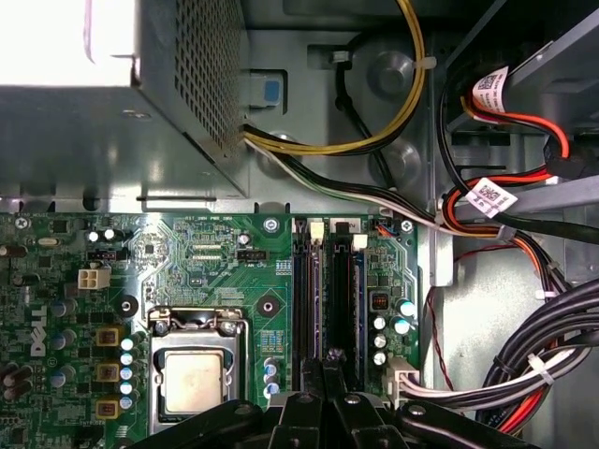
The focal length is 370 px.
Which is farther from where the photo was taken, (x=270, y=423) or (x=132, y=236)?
(x=132, y=236)

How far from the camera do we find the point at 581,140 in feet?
0.69

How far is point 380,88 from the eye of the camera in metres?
0.22

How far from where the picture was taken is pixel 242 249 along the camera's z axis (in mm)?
200

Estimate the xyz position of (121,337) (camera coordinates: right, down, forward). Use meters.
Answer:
(-0.093, 0.056, 0.191)

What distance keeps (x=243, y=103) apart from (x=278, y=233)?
7.0cm

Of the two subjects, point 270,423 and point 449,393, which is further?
point 449,393

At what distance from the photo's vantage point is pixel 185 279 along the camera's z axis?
19.8 cm

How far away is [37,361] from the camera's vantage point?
0.638 ft

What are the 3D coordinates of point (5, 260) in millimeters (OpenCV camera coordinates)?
(-157, 17, 196)

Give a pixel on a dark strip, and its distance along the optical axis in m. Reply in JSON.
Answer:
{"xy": [336, 295], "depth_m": 0.183}

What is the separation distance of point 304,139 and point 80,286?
0.14m

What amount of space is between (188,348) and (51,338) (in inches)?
2.95

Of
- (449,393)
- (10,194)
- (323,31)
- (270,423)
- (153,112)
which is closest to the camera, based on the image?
(153,112)

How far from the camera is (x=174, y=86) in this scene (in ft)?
0.26

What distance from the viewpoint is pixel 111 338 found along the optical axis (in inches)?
7.44

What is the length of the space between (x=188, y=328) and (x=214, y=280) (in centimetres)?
2.8

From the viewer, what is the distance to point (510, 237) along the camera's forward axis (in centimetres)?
17.1
